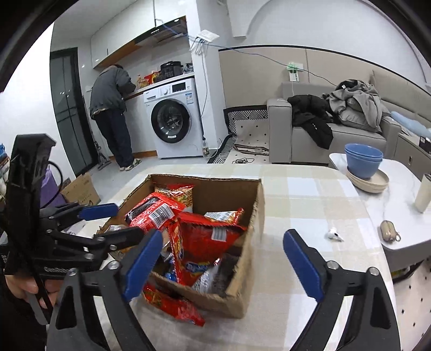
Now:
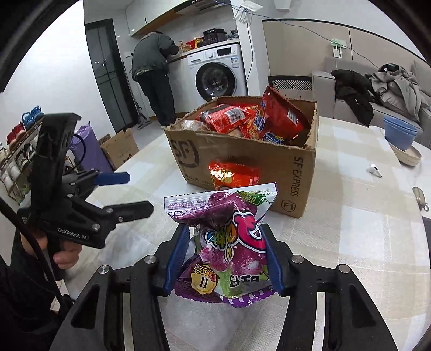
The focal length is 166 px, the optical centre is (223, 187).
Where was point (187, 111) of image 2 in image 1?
[144, 150]
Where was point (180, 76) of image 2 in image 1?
[137, 114]
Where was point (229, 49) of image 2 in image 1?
[183, 84]
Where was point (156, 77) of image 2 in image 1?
[113, 116]
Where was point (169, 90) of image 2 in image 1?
[125, 129]
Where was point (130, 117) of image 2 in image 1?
[90, 157]
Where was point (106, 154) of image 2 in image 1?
[67, 201]
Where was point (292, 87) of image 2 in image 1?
[248, 117]
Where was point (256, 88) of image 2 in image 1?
[211, 123]
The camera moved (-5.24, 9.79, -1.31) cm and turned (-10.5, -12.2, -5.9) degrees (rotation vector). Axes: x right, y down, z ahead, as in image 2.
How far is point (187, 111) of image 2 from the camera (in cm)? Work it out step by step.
Same point in image 1: (144, 150)
Lens distortion: too large to triangulate
Depth ≈ 208.0 cm
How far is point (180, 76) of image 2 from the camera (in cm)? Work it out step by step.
Same point in image 1: (137, 114)
Lens distortion: too large to triangulate
Depth ≈ 171.7 cm
